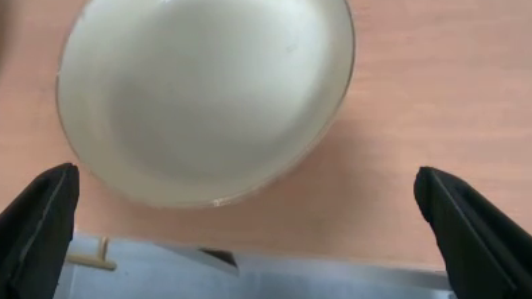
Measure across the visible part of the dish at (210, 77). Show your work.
Real span ≈ 15.7 cm
Edges: (57, 77), (350, 77)
Span in pixels = 350 − 57 = 293 px
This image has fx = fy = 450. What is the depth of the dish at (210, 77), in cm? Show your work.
Depth = focal length × real span / span in pixels = 450 × 15.7 / 293 = 24.1 cm
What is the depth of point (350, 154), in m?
0.20
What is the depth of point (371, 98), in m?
0.21
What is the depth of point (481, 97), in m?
0.20
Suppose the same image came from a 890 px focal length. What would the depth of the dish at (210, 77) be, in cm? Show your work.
Depth = focal length × real span / span in pixels = 890 × 15.7 / 293 = 47.7 cm
